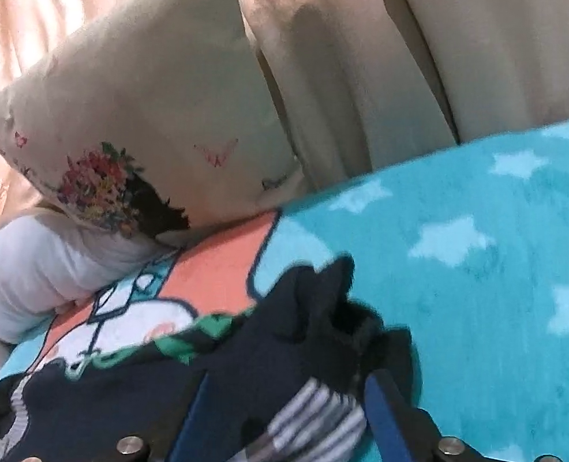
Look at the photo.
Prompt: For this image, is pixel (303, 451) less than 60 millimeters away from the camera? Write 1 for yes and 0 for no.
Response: 0

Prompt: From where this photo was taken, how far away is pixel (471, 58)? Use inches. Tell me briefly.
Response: The distance between the lens and pixel (471, 58) is 11.6 inches.

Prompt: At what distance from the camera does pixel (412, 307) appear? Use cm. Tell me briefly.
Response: Looking through the camera, pixel (412, 307) is about 19.9 centimeters away.

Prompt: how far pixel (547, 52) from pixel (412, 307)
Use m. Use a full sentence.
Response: Measured in 3D, the distance from pixel (547, 52) to pixel (412, 307) is 0.336 meters.

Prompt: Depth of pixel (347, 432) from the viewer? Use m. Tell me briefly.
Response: From the lens, pixel (347, 432) is about 0.128 meters away.

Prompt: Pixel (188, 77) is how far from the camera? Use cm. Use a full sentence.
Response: Seen from the camera, pixel (188, 77) lies at a depth of 27.7 centimeters.

